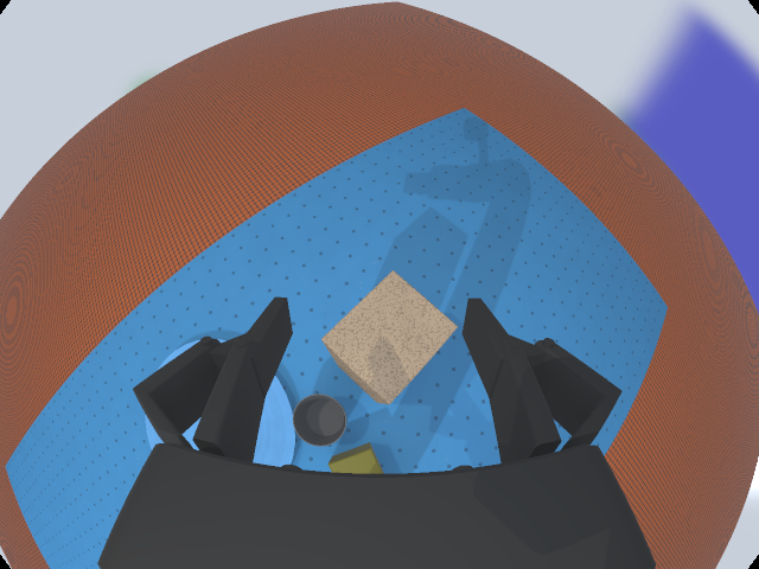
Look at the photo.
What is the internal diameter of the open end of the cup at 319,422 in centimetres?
6cm
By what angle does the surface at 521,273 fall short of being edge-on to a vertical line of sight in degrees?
90°
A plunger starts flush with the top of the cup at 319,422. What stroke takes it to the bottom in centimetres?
5cm
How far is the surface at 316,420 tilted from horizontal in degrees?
0°
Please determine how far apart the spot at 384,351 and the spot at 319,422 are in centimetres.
20cm
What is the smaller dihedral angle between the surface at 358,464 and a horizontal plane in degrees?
0°
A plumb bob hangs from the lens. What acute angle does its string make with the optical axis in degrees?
23°
